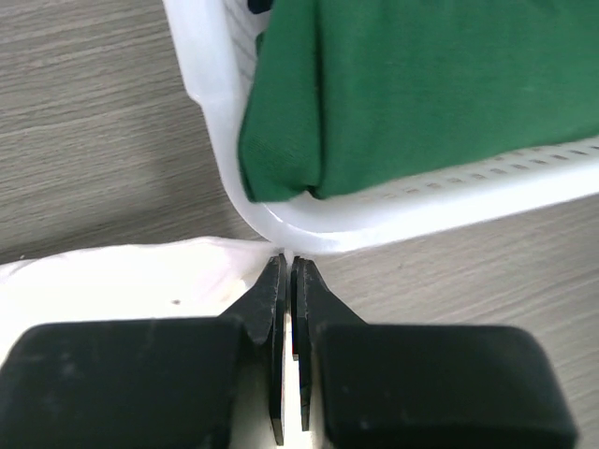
Assess if the bundled green t-shirt at pixel x=421, y=85 is at a larger distance from the camera than the spot at x=396, y=273.
=> No
I want to know how far the white basket at pixel x=225, y=140 is from the camera. Roughly is fine.
=> 12 centimetres
Which one is more distant from the lens: the spot at x=562, y=215 or the spot at x=193, y=246?
=> The spot at x=562, y=215
camera-to-spot at x=434, y=303 minus camera-to-spot at x=84, y=195? Roughly is fine.
=> 6 centimetres
Measured from the camera, is the spot at x=180, y=309 farther than the spot at x=219, y=66?
=> Yes
Tell me how far it is between the spot at x=193, y=246 and the white basket at pixel x=225, y=140. Roughly is fine.
=> 10 centimetres
